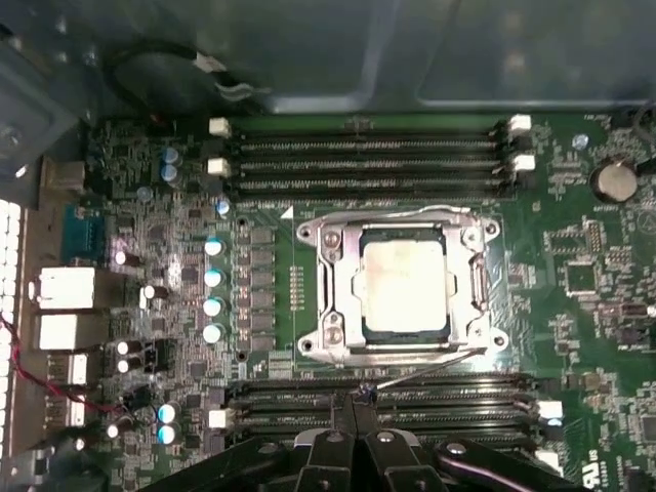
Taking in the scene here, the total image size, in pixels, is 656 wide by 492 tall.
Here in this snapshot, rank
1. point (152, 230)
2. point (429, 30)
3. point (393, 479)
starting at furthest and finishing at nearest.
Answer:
point (152, 230), point (429, 30), point (393, 479)

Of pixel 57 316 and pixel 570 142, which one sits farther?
pixel 570 142

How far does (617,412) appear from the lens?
0.198 m

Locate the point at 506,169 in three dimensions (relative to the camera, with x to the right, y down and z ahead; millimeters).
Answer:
(90, -41, 202)

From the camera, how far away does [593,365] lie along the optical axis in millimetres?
201

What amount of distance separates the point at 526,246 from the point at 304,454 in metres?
0.160

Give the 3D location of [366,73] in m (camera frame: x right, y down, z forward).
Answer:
(0.018, -0.082, 0.185)

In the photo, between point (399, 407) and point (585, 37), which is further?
point (399, 407)

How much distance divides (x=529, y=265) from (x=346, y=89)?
5.05 inches

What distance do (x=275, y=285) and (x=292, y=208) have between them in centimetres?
4.0

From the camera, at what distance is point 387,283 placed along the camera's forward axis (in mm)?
196

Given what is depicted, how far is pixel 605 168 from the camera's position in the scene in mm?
209

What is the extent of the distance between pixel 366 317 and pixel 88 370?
130 mm

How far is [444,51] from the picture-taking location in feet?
0.551

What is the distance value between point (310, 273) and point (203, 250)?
0.180 ft

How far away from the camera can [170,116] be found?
213 mm

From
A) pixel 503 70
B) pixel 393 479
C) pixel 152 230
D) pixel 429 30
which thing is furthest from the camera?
pixel 152 230

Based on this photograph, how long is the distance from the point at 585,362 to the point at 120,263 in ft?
0.765

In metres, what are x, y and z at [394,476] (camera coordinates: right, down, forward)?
(0.015, 0.049, 0.088)

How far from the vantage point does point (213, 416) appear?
17.7 cm

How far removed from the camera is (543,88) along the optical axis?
198 mm

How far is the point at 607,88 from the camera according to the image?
200 mm
